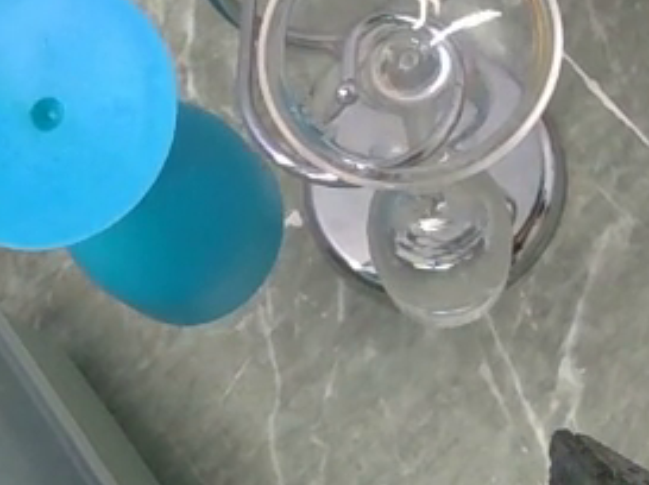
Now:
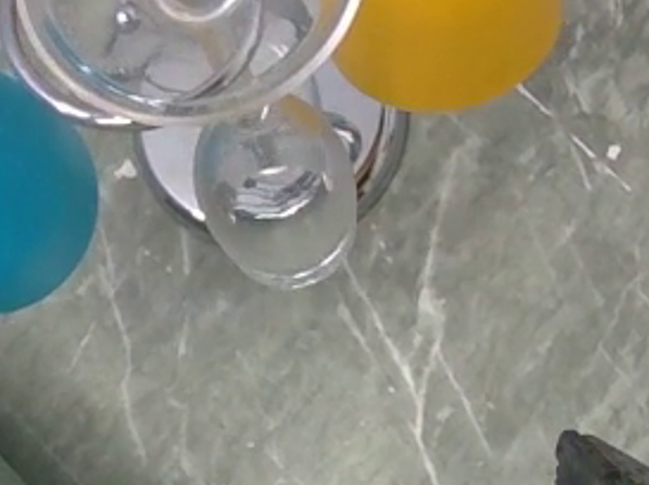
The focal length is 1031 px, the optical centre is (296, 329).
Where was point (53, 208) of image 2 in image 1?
[240, 247]
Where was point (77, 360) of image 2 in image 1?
[230, 390]
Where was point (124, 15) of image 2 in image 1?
[345, 90]
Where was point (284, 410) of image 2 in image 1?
[419, 458]
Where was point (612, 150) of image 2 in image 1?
out of view
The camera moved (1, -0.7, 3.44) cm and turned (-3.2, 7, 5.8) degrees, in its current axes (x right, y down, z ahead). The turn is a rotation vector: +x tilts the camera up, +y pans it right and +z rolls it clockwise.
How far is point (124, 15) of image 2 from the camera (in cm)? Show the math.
Same point in image 1: (345, 90)
Lens distortion: small
With the camera's turn undone = (345, 90) rotated by (3.2, -7, -5.8) degrees = (191, 30)
Parallax in x = 191 - 124 = 67 px
Pixels from centre = 191 - 296 = -105 px
Depth = (focal length * move right - pixels from centre * move ahead) / parallax = (1031 * 1 - (-105) * 3.44) / 67 = (1031 - (-361.2)) / 67 = 1392.2 / 67 = 20.8 cm
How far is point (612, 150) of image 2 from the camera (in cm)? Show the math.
Same point in image 1: out of view, so can't triangulate
Estimated depth ~ 52.1 cm
